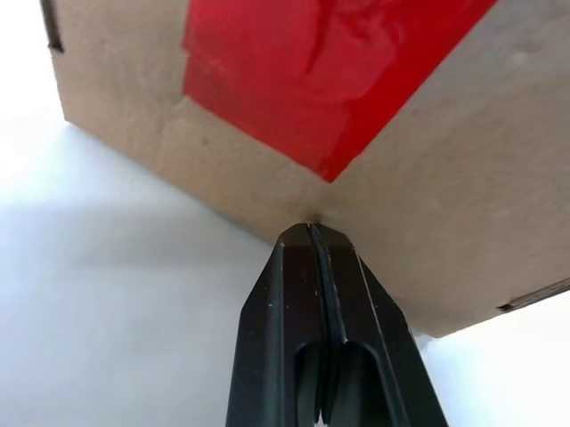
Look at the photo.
**Need depth of the spot at 530,190 from the camera. Measure in metres. Answer in JSON.**
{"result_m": 0.066}

**Quick one: depth of the spot at 340,284 in metres? Answer in JSON.**
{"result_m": 0.066}

**So how far away from us is the spot at 450,163 in this picture in metres? Answer in JSON.**
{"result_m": 0.067}

